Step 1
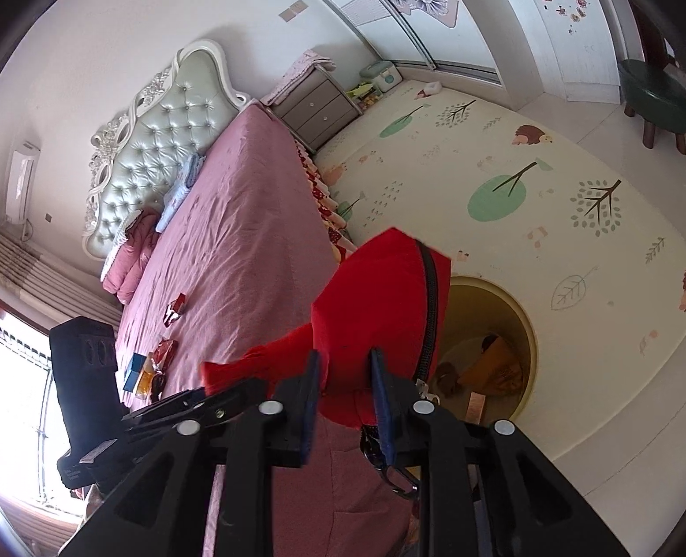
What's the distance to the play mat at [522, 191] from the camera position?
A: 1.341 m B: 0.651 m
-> B
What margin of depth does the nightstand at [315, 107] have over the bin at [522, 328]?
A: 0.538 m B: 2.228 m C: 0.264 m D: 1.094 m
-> D
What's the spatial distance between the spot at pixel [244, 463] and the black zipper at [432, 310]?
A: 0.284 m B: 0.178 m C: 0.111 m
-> C
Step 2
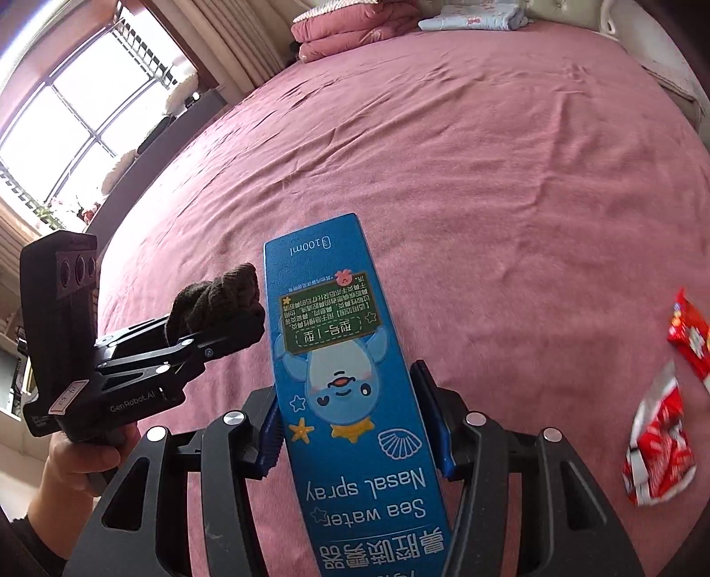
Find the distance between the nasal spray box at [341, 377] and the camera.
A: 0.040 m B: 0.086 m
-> B
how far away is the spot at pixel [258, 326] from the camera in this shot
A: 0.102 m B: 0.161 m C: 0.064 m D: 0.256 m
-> B
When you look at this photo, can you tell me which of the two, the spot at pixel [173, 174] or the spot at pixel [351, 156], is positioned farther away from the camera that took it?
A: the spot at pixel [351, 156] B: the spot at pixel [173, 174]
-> B
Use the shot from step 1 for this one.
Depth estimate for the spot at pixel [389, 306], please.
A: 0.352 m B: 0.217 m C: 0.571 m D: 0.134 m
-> D
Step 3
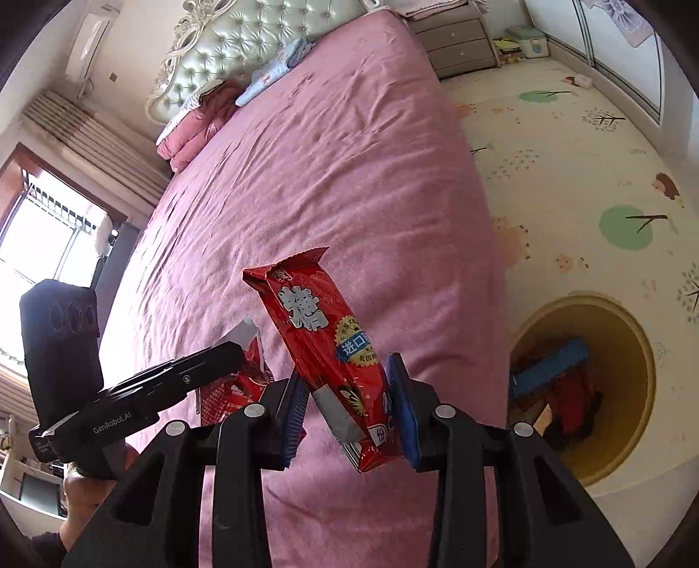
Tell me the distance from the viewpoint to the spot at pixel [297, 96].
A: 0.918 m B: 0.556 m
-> B
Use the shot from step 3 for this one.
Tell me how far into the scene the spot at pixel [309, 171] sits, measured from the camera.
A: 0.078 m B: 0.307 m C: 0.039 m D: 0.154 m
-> B
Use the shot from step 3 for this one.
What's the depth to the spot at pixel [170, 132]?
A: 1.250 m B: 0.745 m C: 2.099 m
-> A
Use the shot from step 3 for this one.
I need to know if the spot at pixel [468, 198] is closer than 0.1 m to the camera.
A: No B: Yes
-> A
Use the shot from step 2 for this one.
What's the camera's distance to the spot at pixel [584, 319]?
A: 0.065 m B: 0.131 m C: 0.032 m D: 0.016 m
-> B
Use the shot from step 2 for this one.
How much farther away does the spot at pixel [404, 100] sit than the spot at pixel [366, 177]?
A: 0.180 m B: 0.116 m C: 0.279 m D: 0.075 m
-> D
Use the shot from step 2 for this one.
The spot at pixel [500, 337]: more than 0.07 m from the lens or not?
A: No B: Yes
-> B
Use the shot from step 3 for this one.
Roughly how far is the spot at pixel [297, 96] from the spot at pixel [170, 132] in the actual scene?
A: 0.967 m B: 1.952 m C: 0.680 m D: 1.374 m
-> D
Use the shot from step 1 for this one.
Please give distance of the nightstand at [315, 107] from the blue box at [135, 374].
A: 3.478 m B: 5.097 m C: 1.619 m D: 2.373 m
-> C
